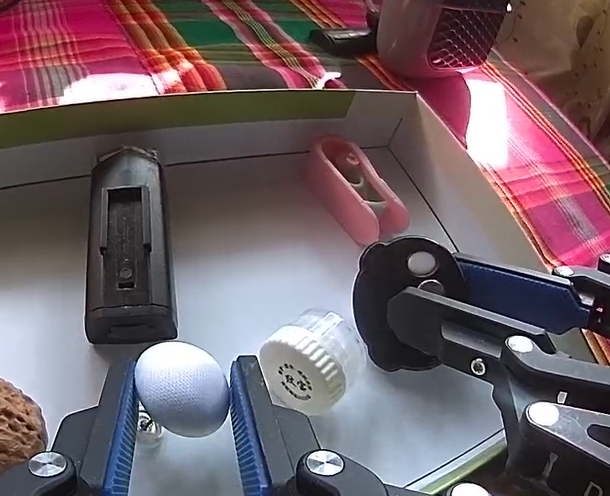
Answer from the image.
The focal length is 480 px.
In camera coordinates, point (x=69, y=153) has a depth of 153 millimetres.
In camera coordinates, point (x=129, y=199) has a depth of 141 millimetres.
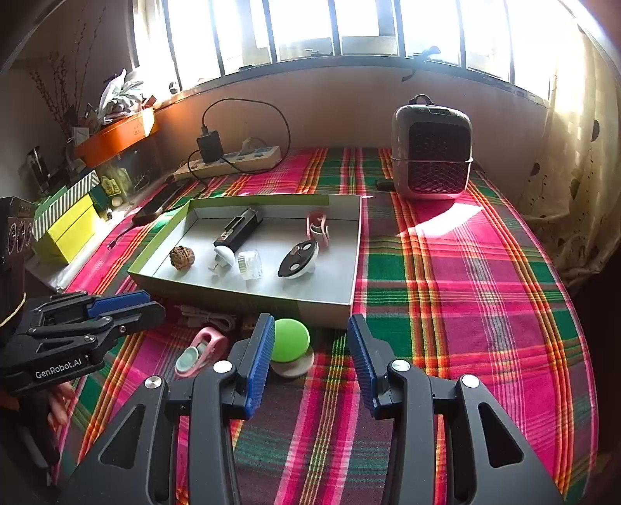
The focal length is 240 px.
In camera coordinates, point (x=481, y=209) has a depth of 281 millimetres.
In camera coordinates, point (x=292, y=187) has a depth of 369 millimetres.
